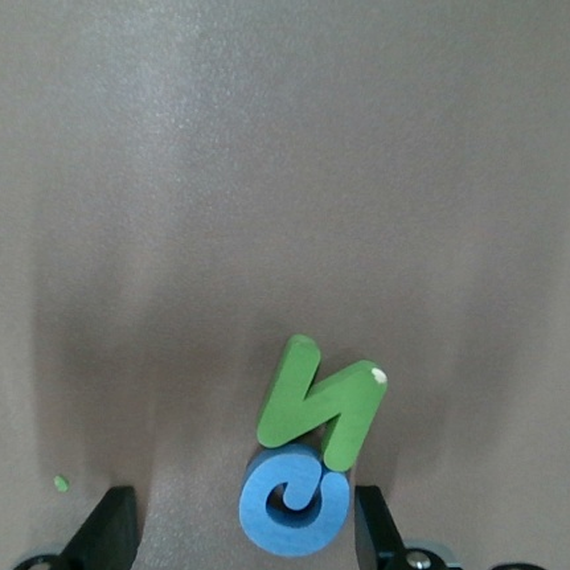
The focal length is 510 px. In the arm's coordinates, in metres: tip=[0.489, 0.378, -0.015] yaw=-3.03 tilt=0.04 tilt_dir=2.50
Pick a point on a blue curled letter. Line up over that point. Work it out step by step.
Blue curled letter: pixel (295, 509)
Going straight down, the gripper lands at: (244, 505)
Error right in the picture ≈ 0.016 m
Error up in the picture ≈ 0.005 m
Picture right, in the arm's axes = (cos(yaw), sin(yaw)) = (cos(-3.03), sin(-3.03)) = (-0.994, -0.111)
Picture up, in the arm's axes = (-sin(yaw), cos(yaw)) = (0.111, -0.994)
Move = error right × picture right + error up × picture up = 0.016 × (-0.994, -0.111) + 0.005 × (0.111, -0.994) = (-0.015, -0.007) m
New position = tip + move = (0.489, 0.378) + (-0.015, -0.007) = (0.474, 0.371) m
Length of the move = √((-0.015)² + (-0.007)²) = 0.017 m
Lined up to begin with (within 0.02 m)? 0.017 < 0.02, so yes
